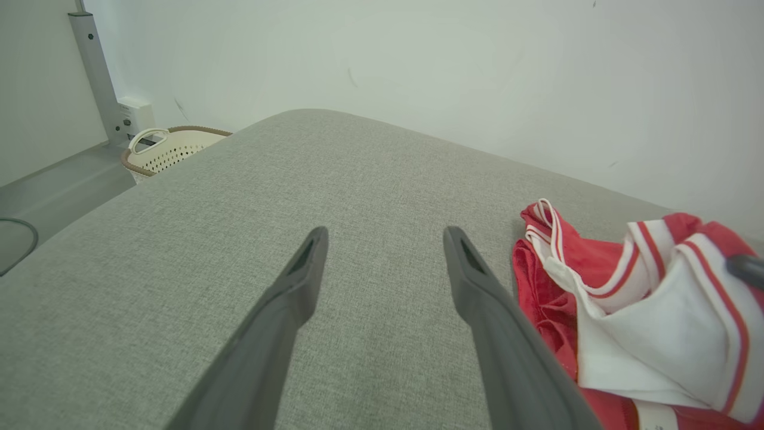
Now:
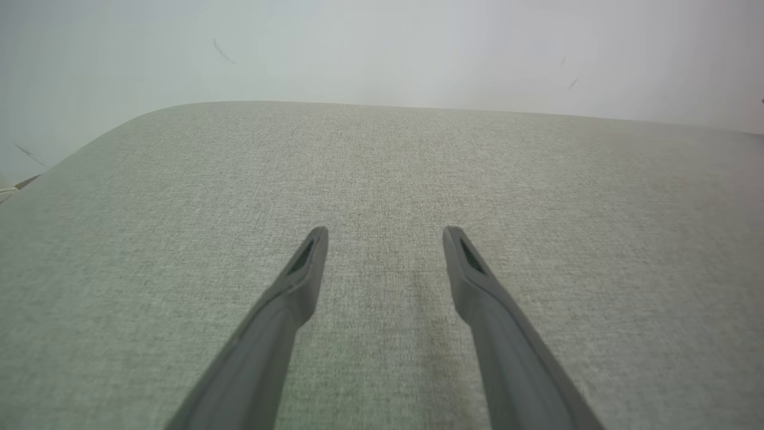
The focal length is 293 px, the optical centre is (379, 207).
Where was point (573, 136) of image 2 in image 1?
[590, 197]
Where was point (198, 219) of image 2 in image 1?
[359, 179]
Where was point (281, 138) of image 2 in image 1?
[397, 149]
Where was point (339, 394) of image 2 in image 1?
[432, 262]
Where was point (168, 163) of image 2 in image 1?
[333, 146]
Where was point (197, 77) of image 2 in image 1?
[326, 90]
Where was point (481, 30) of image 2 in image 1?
[546, 106]
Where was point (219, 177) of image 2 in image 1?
[365, 161]
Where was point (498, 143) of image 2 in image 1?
[535, 187]
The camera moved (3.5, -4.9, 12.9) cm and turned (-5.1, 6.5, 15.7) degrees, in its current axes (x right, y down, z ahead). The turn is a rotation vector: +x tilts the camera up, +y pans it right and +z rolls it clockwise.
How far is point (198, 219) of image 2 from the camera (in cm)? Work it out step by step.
Match in image 1: (359, 179)
Lens distortion: small
Without the rotation = (359, 179) rotated by (5.1, -6.5, -15.7) degrees = (314, 163)
Parallax in x = 314 - 198 = 116 px
Pixels from centre = 314 - 379 = -65 px
Depth = (focal length · move right - pixels from centre · move ahead) / parallax = (293 · 3.5 - (-65) · 12.9) / 116 = (1025.5 - (-838.5)) / 116 = 1864 / 116 = 16.1 cm
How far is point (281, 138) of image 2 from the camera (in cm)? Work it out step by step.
Match in image 1: (397, 149)
Lens distortion: small
Without the rotation = (397, 149) rotated by (5.1, -6.5, -15.7) degrees = (344, 123)
Parallax in x = 344 - 281 = 63 px
Pixels from centre = 344 - 379 = -35 px
Depth = (focal length · move right - pixels from centre · move ahead) / parallax = (293 · 3.5 - (-35) · 12.9) / 63 = (1025.5 - (-451.5)) / 63 = 1477 / 63 = 23.4 cm
